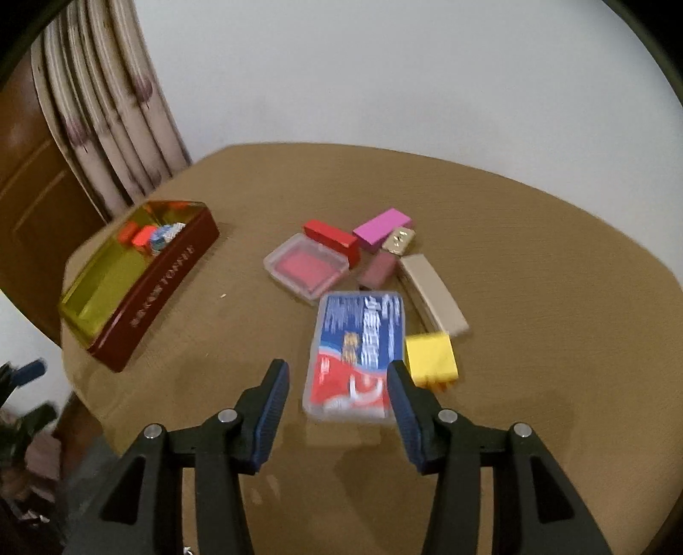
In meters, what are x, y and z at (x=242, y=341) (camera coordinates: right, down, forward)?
(-0.093, 0.048, 0.244)

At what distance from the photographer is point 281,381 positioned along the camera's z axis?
10.2 cm

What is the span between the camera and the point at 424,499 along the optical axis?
0.428ft

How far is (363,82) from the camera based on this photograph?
389mm

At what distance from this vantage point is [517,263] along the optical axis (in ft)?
0.766

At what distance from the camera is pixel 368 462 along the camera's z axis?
157mm

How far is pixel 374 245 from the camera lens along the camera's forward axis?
0.264 meters

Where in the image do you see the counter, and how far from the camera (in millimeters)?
(533, 255), 235 millimeters

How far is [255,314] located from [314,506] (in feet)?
0.622

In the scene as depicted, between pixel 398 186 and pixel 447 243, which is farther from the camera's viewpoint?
pixel 398 186

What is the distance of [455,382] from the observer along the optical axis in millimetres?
179

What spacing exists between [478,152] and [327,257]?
352 mm

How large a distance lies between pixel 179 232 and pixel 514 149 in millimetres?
525

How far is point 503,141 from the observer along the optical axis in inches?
12.61

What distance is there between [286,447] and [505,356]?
0.623ft

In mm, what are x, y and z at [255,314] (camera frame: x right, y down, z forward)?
(-83, 23, 262)

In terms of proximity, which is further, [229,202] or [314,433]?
[229,202]

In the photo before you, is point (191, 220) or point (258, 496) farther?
point (191, 220)

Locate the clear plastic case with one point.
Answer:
(356,354)
